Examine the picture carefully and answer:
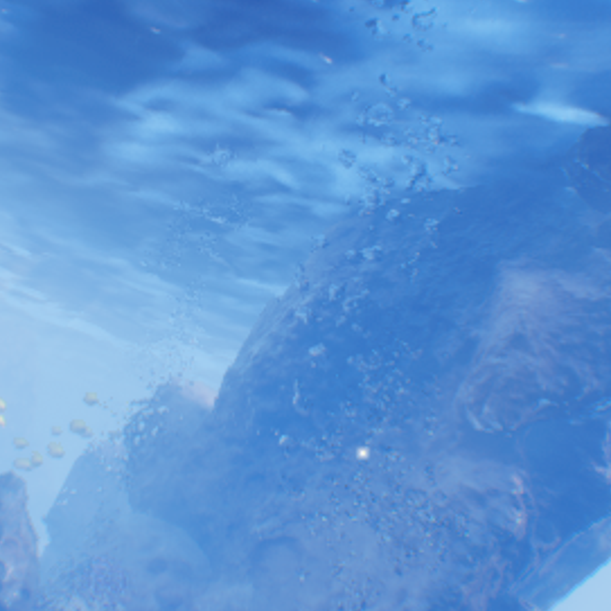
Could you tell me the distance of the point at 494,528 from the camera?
1351 centimetres

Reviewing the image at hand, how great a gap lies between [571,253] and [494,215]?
65.4 inches

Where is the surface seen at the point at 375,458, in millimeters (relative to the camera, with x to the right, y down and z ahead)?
(1366, 3065, 15529)

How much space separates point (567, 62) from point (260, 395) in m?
10.4

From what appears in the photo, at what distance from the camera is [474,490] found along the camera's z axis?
1363cm

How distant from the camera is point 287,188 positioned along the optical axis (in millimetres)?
16617

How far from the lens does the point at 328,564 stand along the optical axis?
15215 millimetres

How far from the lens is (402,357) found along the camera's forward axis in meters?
15.7

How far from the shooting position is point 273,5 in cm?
1019

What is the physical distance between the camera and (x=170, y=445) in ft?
64.0

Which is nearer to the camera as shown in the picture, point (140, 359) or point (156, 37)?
point (156, 37)

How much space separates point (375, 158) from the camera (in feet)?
46.9

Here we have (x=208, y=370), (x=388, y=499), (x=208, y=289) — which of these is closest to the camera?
(x=388, y=499)

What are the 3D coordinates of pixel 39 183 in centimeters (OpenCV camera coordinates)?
(-776, -358, 2008)

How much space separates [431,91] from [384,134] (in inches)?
70.5

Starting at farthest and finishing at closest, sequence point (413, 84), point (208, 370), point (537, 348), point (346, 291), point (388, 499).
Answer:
point (208, 370) > point (346, 291) > point (388, 499) > point (537, 348) > point (413, 84)

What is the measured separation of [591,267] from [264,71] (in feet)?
21.9

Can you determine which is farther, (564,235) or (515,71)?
(564,235)

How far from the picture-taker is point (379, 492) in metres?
15.2

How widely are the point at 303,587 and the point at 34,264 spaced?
67.8ft

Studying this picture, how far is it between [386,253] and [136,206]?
8057mm

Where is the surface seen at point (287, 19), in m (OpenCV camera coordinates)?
(-0.29, -4.33, 10.44)
